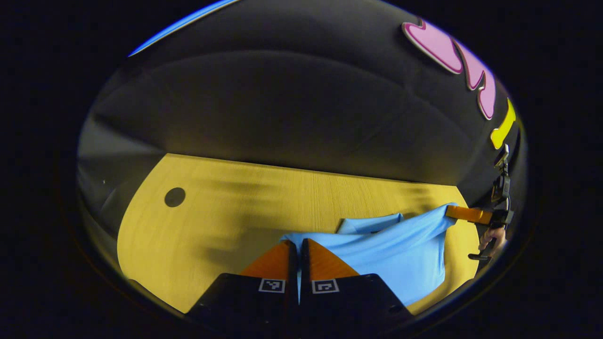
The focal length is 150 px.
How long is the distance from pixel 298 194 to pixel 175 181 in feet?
0.967

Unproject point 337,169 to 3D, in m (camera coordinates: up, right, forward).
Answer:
(0.008, 0.068, 0.319)

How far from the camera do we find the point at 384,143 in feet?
0.716

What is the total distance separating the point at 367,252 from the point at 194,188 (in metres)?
0.351

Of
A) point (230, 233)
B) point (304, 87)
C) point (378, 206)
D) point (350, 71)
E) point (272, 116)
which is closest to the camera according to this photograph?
point (350, 71)

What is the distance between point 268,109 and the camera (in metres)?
0.173

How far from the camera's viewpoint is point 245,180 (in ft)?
0.970

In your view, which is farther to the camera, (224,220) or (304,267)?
(224,220)

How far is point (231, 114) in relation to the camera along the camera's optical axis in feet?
0.581

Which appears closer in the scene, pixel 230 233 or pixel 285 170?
pixel 230 233

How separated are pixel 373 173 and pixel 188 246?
1.389 ft

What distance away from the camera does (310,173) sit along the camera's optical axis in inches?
13.15

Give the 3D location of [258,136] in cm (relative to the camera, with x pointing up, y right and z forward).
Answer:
(6.6, -7.4, 22.8)

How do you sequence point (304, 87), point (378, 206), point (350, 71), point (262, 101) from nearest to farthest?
point (350, 71) < point (304, 87) < point (262, 101) < point (378, 206)

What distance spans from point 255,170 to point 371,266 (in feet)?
1.006

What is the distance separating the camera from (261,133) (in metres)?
0.221

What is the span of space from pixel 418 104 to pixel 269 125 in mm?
210

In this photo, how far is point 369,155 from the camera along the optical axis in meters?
0.256

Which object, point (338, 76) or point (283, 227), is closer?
point (338, 76)

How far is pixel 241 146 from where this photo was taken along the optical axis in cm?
25.6

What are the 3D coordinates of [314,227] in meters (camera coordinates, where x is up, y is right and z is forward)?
(-0.106, 0.016, 0.246)

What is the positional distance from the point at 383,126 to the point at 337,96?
0.085m

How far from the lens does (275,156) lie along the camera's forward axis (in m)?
0.287
